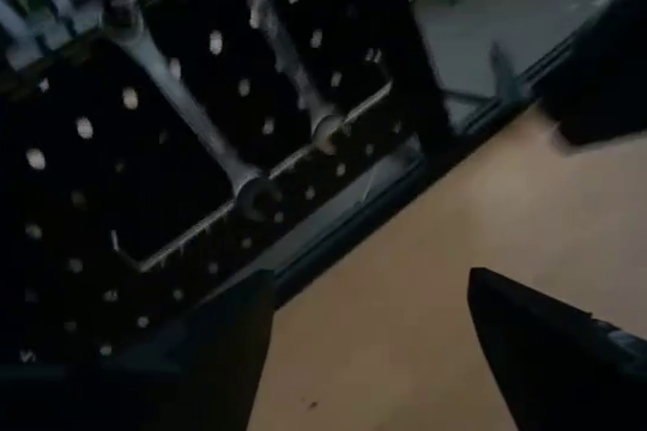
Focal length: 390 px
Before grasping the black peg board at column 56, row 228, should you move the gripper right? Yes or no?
no
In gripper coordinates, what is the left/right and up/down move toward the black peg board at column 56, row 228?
Go 185 mm to the left and 32 mm down.
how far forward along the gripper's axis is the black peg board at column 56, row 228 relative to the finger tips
Still 128 mm.
